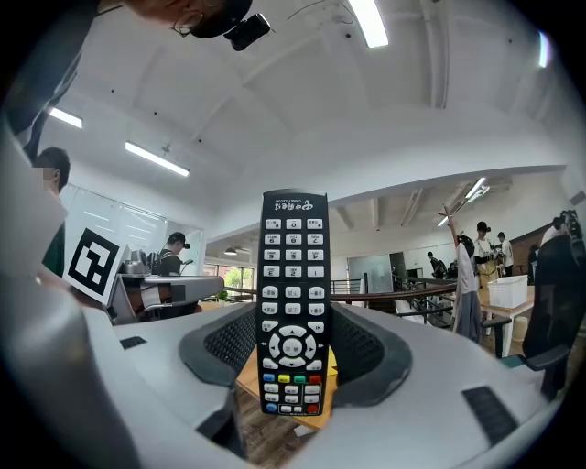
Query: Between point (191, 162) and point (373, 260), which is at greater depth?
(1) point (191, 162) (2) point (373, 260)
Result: (2)
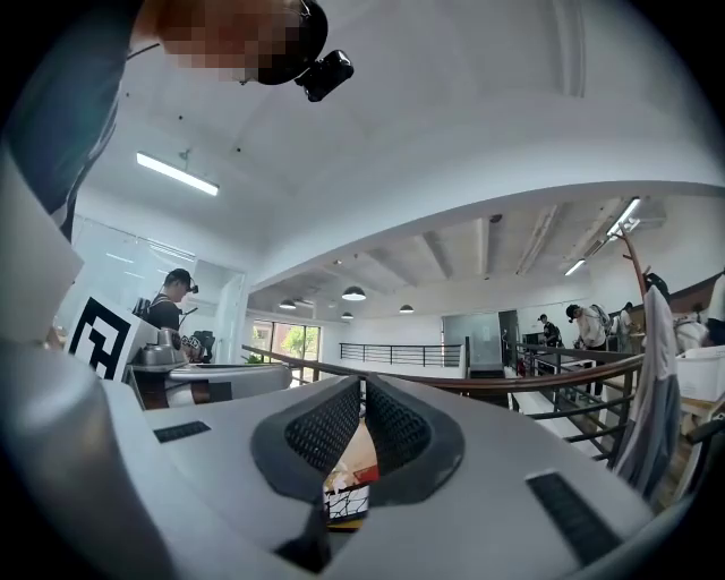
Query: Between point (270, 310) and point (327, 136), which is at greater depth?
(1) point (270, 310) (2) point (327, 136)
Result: (1)
